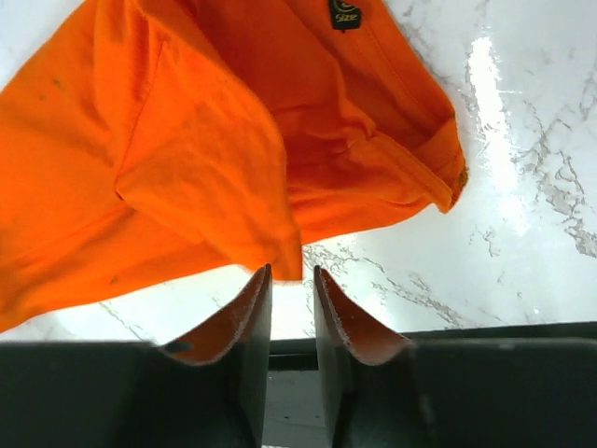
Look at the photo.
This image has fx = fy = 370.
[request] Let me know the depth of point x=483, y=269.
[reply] 23.0 centimetres.
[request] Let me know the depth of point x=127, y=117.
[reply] 23.6 centimetres.
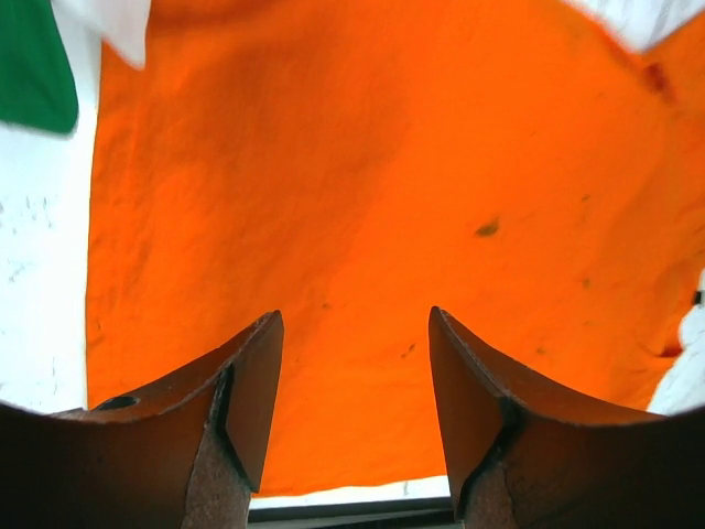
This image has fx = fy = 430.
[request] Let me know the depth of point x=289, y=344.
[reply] 31.9 centimetres.
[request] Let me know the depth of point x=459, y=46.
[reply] 29.5 centimetres.
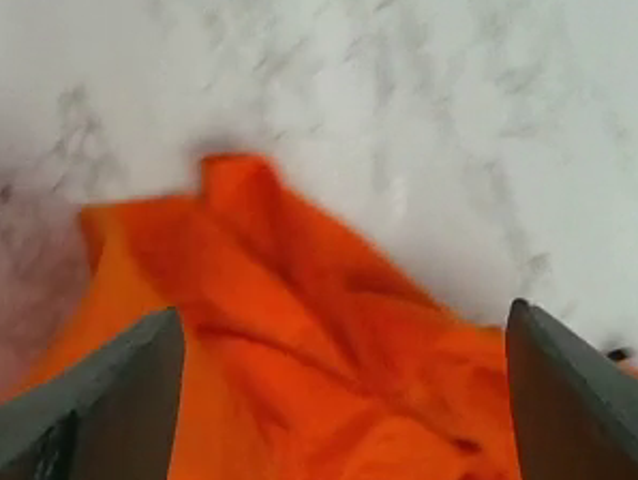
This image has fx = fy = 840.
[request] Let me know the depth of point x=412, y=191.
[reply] 43.9 centimetres.
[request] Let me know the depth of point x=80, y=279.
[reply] 37.1 centimetres.
